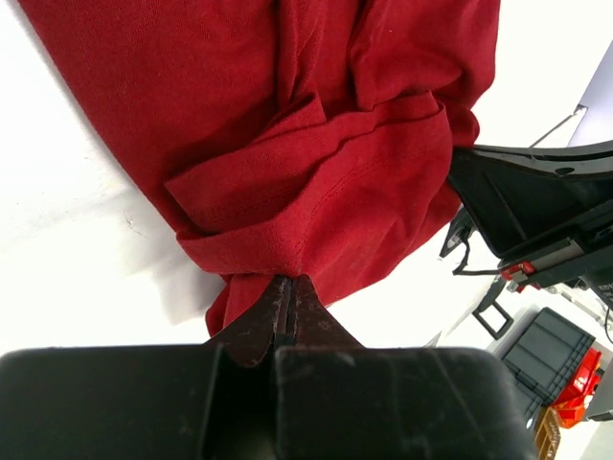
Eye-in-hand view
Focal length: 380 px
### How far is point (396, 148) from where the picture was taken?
~21.1 centimetres.

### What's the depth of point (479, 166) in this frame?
~23.2 centimetres.

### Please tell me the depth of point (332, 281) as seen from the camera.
~21.1 centimetres.

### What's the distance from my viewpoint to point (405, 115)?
~21.0 centimetres.

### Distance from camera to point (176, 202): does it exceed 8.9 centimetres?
Yes.

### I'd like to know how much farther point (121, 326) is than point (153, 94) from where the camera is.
~5.8 centimetres.

